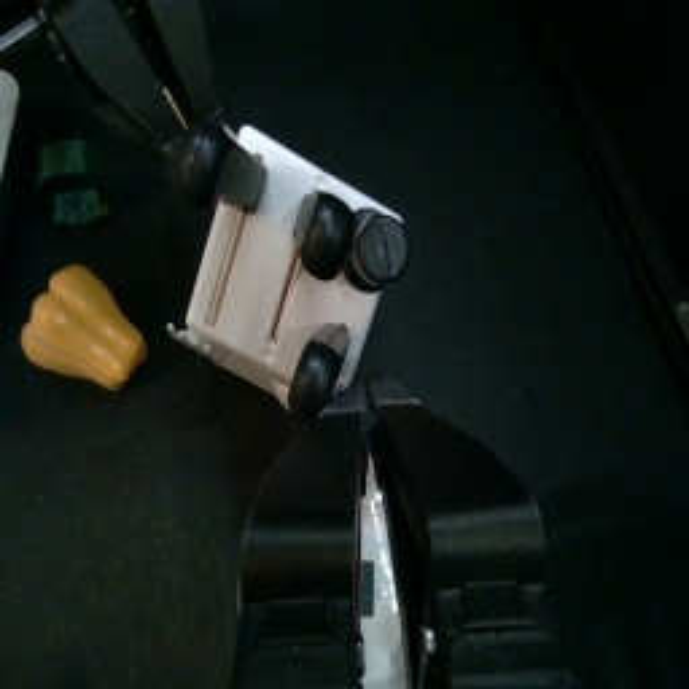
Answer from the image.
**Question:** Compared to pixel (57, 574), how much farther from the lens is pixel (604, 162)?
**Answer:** About 5.8 inches

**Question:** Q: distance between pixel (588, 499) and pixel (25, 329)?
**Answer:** About 14.1 inches

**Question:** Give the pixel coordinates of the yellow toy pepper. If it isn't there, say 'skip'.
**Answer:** (82, 324)

